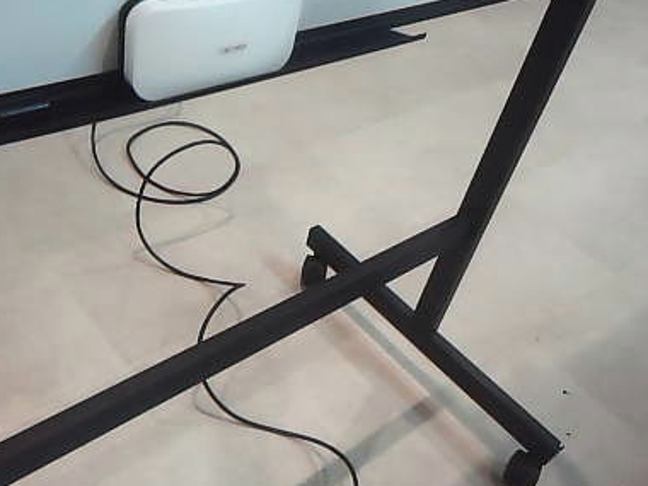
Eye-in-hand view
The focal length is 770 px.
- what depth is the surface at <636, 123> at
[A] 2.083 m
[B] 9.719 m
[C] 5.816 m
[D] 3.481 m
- [A]
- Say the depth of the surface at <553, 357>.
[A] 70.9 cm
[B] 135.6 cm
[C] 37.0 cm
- [B]
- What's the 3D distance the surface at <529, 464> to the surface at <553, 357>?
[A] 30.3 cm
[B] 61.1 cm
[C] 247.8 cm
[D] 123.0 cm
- [A]
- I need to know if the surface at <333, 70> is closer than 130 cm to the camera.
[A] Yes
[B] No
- [B]
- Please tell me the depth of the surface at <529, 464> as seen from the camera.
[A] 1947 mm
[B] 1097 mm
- [B]
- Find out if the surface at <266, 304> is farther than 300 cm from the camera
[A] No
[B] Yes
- [A]
